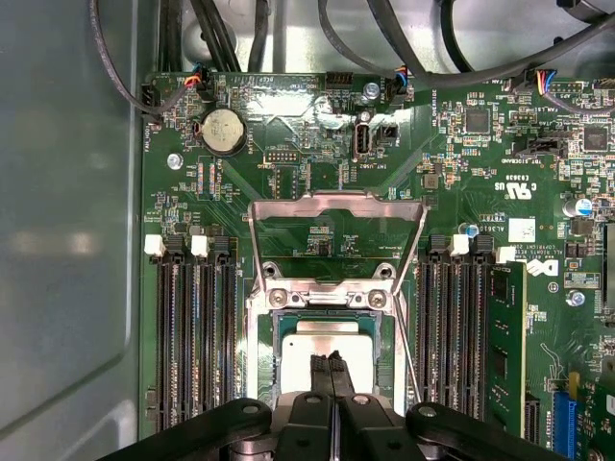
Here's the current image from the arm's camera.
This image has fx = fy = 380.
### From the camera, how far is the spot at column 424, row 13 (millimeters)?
Maybe 197 mm.

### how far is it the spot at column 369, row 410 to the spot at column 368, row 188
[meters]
I'd say 0.106 m.

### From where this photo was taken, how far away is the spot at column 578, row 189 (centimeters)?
I'd say 18.3 cm.

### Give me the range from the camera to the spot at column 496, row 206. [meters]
Approximately 0.183 m.

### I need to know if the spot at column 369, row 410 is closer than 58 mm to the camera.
no

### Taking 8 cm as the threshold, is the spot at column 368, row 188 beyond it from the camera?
yes

